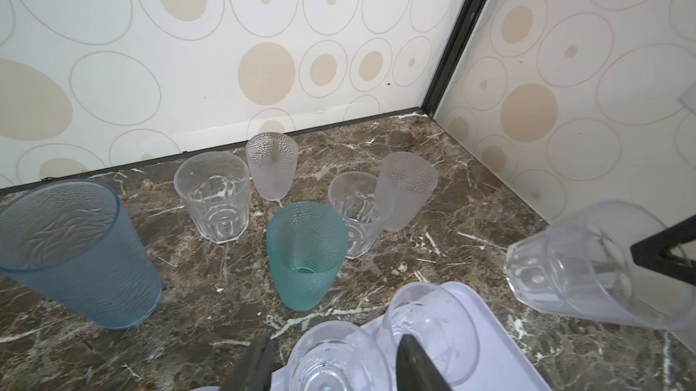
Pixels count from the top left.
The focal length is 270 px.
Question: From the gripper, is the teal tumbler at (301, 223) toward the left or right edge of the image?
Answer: left

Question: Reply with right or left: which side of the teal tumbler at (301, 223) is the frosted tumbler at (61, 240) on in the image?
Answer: left

